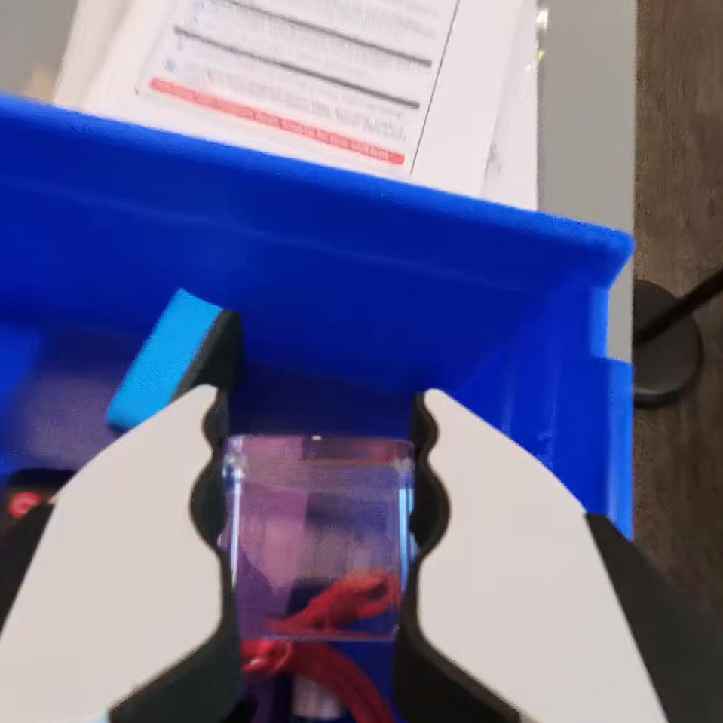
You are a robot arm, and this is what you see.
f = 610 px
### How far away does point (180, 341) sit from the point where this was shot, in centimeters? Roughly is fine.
18cm

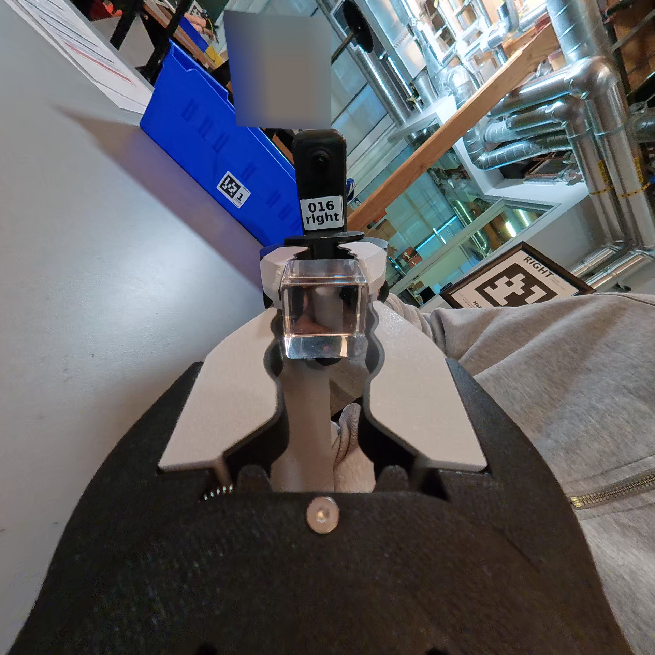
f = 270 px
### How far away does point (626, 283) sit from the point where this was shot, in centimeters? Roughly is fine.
243cm

